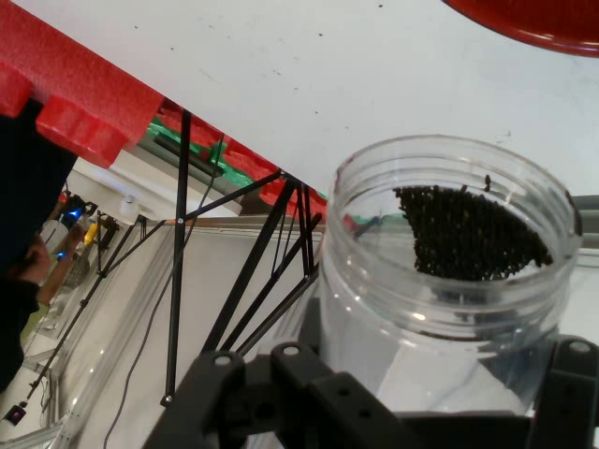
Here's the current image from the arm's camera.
Depth estimate for pixel x=63, y=360, please.
1: 88.1 inches
2: 238.9 inches
3: 145.1 inches
3
the depth at pixel x=138, y=116?
1: 31.4 inches
2: 53.0 inches
1
Say how far pixel x=511, y=21 is from pixel x=75, y=316.
1: 151.7 inches
2: 72.5 inches
3: 34.6 inches
4: 16.5 inches
1
What's the z-distance of pixel x=416, y=117 from the camera?
1: 19.2 inches
2: 31.8 inches
1
I want to know how far pixel x=75, y=316 is from the camera.
1: 356.6 inches
2: 228.1 inches
3: 557.5 inches
4: 145.9 inches
4
Farther one, pixel x=367, y=114 or pixel x=511, y=21?
1: pixel x=367, y=114
2: pixel x=511, y=21
1
Where along the depth axis is pixel x=114, y=318, counting from the camera?
1: 124.8 inches
2: 237.4 inches
3: 451.5 inches
4: 858.8 inches
1
